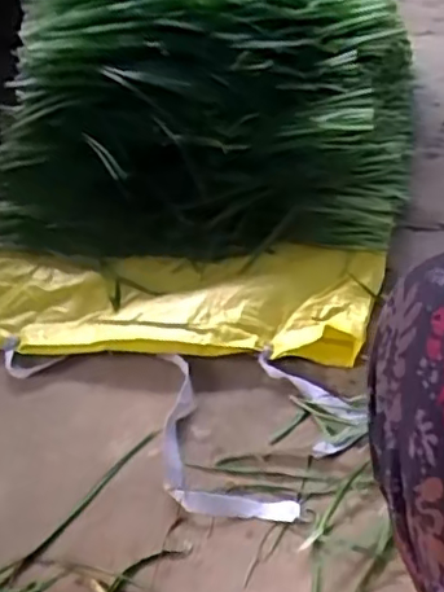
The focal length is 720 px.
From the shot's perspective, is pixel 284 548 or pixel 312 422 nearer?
pixel 284 548

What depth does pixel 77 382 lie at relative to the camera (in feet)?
2.731

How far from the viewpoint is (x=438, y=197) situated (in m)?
1.030

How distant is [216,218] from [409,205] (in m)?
0.265

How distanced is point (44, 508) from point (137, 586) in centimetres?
13.5

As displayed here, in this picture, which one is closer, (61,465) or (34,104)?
(61,465)

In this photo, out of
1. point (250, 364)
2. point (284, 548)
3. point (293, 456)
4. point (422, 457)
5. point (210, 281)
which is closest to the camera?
point (422, 457)

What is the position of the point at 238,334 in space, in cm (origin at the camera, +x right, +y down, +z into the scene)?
(2.0, 4.5, 83.7)

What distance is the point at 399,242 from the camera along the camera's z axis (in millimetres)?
969

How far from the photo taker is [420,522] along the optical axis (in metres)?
0.307

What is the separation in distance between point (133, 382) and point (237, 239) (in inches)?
9.71

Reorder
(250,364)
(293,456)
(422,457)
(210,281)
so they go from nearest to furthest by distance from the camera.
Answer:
(422,457)
(293,456)
(250,364)
(210,281)

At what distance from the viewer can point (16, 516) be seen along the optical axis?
0.722m

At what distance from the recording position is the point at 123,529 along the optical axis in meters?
0.700

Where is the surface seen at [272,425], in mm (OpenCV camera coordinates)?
(54, 139, 769)

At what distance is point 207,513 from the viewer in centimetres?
70.0

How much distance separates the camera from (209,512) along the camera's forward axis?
701mm

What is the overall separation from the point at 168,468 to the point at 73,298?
10.91 inches

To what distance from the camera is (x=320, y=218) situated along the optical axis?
37.47 inches

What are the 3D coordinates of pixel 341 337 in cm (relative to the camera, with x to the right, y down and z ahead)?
(13.6, 4.7, 81.8)

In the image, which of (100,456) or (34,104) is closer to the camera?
(100,456)

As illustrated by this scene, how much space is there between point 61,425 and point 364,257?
43.4 centimetres

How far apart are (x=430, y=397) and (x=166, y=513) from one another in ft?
1.546
